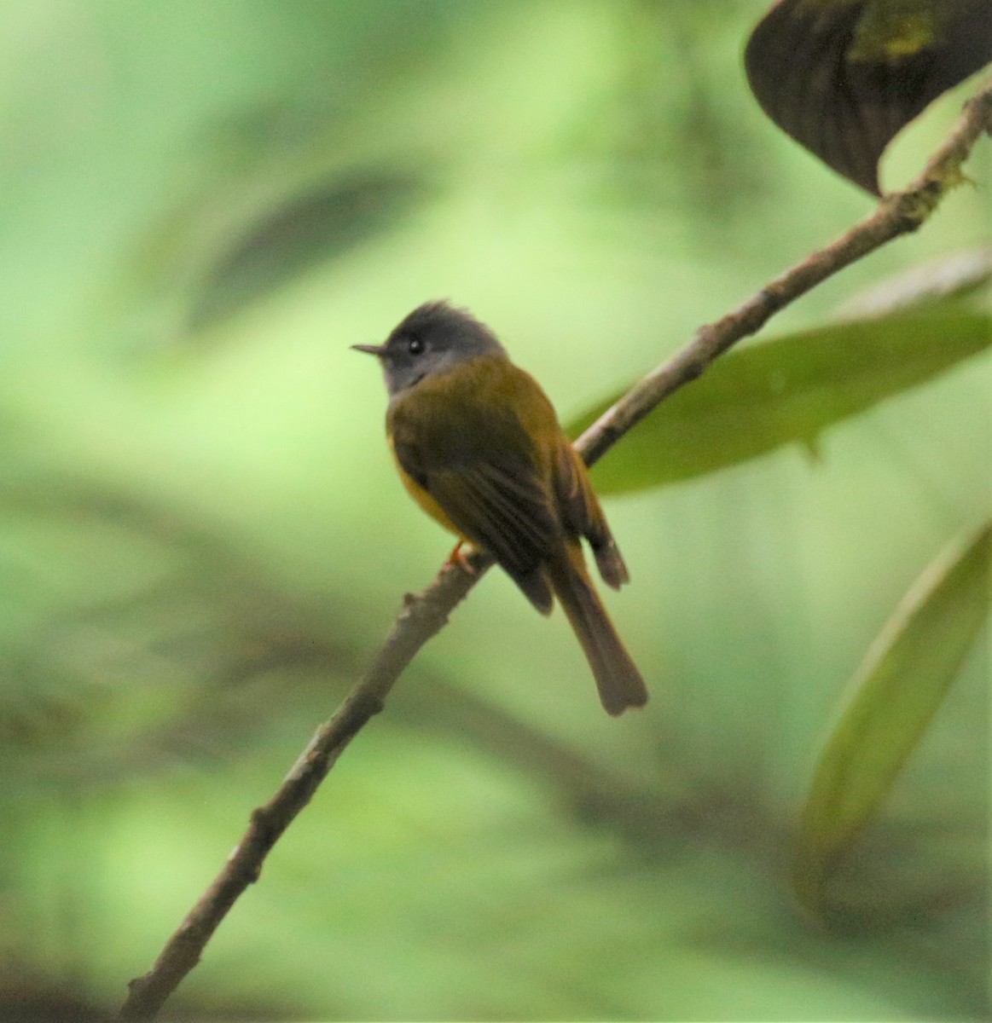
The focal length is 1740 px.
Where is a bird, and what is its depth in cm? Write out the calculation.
Position in the image: (505, 476)
Edges: (407, 316), (643, 702)
Span in pixels = √((643 − 407)² + (702 − 316)²) = 452 px
True span ≈ 11.2 cm
Depth = focal length × true span ÷ span in pixels = 1740 × 11.2 ÷ 452 = 43.1 cm
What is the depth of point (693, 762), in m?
0.441
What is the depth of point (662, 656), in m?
0.446
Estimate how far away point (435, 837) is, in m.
0.414
